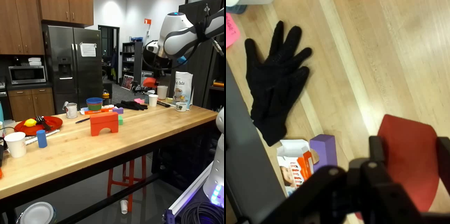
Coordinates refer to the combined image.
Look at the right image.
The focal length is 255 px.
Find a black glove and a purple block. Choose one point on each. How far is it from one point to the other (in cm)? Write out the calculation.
Black glove: pixel (272, 87), depth ~ 51.4 cm
Purple block: pixel (329, 150), depth ~ 51.9 cm
Difference in the image plane ~ 17.1 cm
Depth difference = 51.9 - 51.4 = 0.5 cm
Straight-line distance = sqrt(difference in the image plane**2 + depth difference**2) = sqrt(17.1**2 + 0.5**2) = 17.1 cm
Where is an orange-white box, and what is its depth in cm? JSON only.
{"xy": [296, 166], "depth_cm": 57.7}
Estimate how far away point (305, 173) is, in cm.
57.4
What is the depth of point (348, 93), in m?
0.487
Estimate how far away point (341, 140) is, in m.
0.530
